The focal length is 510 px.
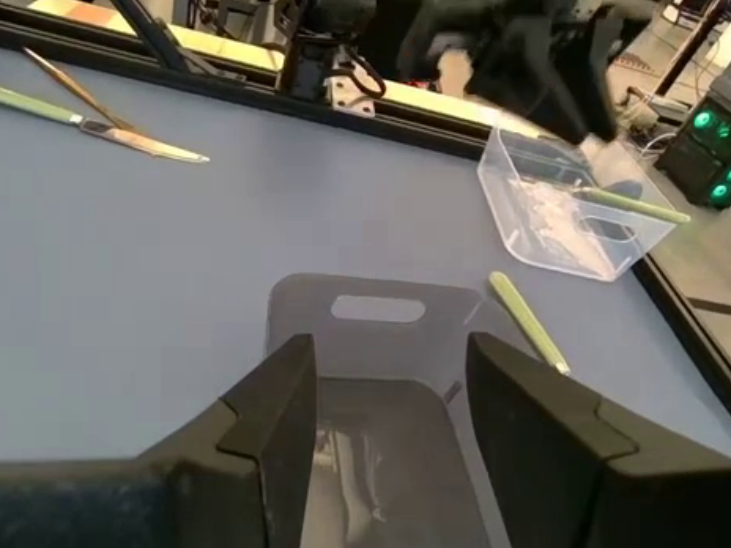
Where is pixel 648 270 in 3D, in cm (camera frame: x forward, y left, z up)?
(52.8, -28.1, 0.4)

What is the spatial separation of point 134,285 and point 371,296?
16.1 cm

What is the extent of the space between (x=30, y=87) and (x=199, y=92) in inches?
6.42

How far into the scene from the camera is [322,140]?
1.836 ft

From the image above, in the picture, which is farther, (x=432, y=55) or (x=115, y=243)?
(x=115, y=243)

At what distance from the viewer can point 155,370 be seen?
294 millimetres

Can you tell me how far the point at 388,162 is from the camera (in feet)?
1.86

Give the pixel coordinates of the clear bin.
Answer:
[561,222]

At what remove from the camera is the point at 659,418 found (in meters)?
0.39

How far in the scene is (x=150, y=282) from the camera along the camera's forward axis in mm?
342

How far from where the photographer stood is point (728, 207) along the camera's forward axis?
3.08m

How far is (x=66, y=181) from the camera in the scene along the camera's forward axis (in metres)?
0.39

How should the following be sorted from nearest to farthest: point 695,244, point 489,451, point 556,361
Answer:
point 489,451 → point 556,361 → point 695,244

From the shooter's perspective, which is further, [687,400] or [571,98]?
[687,400]

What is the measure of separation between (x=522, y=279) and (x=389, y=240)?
126 mm

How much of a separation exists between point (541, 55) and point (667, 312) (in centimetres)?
30.4

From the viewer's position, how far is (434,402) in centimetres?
33.9

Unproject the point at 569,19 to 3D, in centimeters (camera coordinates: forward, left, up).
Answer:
(33.7, -13.0, 16.3)
